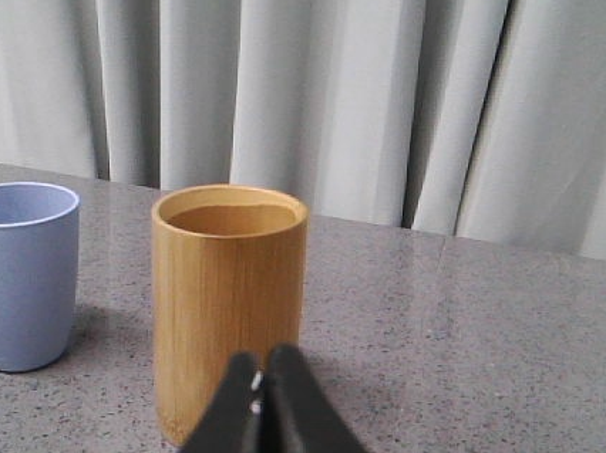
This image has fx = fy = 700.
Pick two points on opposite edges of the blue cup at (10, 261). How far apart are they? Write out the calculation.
Physical span: about 11.9 cm
Edge pixels: (10, 183), (10, 371)
Span in the image = 371 - 183 = 188 px
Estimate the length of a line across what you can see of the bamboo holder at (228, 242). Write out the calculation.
Physical span: about 7.6 cm
Edge pixels: (154, 314), (300, 314)
Span in the image = 300 - 154 = 146 px
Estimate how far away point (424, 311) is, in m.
0.55
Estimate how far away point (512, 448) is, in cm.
39.7
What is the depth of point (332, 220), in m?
0.72
